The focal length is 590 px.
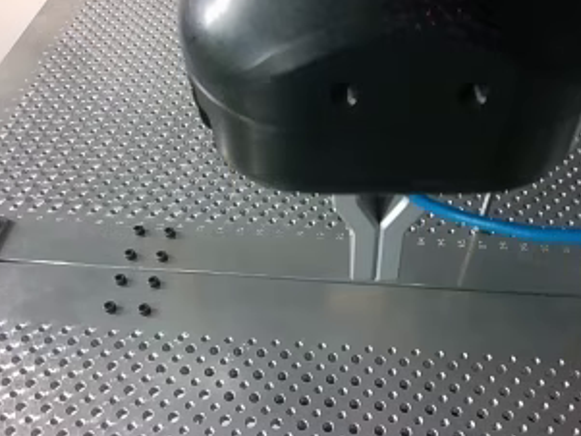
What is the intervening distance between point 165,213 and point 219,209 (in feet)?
0.178

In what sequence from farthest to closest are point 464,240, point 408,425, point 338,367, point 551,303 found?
point 464,240, point 551,303, point 338,367, point 408,425

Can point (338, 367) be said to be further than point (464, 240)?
No

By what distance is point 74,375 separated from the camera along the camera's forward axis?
0.491 m

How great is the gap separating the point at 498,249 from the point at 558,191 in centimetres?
11.2

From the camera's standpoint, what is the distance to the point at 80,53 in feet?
2.636

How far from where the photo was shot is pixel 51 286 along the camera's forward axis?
54.8 centimetres

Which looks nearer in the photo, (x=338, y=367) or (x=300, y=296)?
(x=338, y=367)

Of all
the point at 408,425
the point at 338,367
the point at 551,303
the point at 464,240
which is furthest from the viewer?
the point at 464,240

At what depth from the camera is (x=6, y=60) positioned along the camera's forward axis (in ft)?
2.605

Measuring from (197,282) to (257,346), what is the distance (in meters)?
0.089

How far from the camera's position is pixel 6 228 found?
59.6cm

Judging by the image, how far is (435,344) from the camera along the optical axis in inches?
19.34

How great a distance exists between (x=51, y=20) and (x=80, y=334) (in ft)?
1.762

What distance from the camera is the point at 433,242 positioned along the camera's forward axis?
1.861 feet

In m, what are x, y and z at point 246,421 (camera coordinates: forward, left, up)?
(0.454, 0.034, -0.158)

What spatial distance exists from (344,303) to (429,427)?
13.0cm

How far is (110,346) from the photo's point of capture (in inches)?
19.81

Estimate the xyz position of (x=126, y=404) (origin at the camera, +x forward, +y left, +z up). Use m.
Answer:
(0.467, 0.129, -0.147)

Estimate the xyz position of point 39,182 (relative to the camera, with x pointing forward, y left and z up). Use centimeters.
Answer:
(64.0, 26.3, 3.7)

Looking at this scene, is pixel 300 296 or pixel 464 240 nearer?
pixel 300 296

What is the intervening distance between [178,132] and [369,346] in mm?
347

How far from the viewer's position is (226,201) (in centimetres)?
61.5
